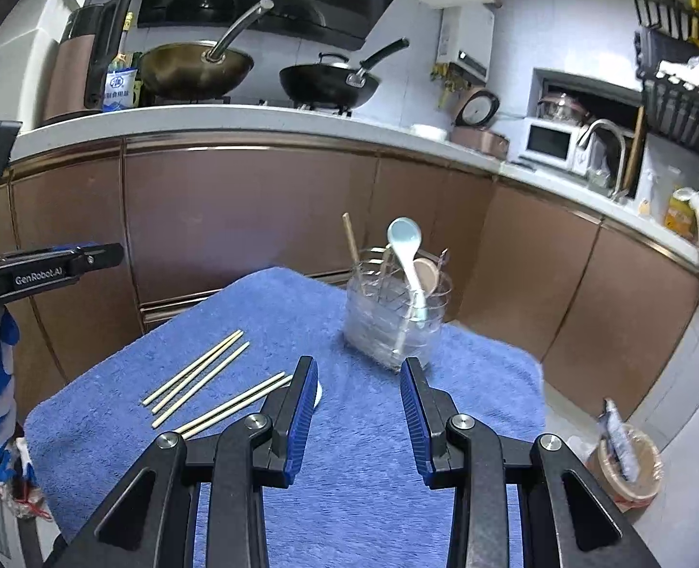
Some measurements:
Q1. Pixel (490,84): less than 40 inches from camera? Reply YES or NO.
A1. NO.

Q2. So how far away from us is pixel (242,46) in this picture, in inches? Leave out the unit.
A2. 30.9

Q3. Guess how far pixel (192,213) is from the lens. Measure in inches. Leave out the unit.
A3. 19.7

Q4. Of the two, pixel (255,150) and pixel (166,355), which is closest to the camera?
A4. pixel (166,355)

Q5. Of pixel (412,128) and pixel (210,73), which lies nearer to the camera?
A5. pixel (210,73)

